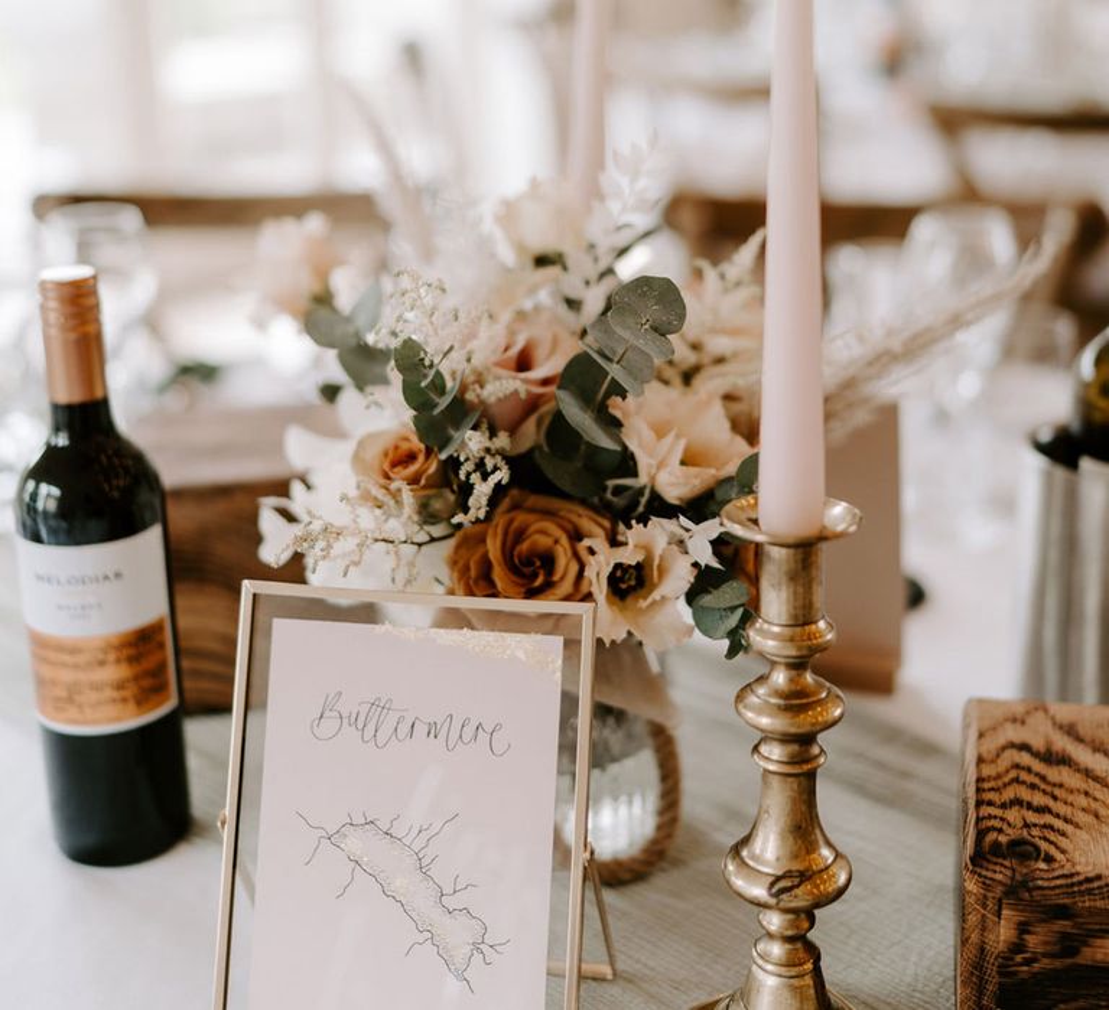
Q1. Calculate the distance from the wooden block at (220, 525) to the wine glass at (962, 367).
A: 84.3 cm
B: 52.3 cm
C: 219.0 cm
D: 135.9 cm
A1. B

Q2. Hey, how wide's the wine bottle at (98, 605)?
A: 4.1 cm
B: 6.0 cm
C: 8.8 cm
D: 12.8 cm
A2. B

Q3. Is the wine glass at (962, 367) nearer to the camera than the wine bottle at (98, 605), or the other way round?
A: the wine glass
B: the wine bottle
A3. B

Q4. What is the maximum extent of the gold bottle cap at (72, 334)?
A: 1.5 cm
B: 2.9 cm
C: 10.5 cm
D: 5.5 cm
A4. D

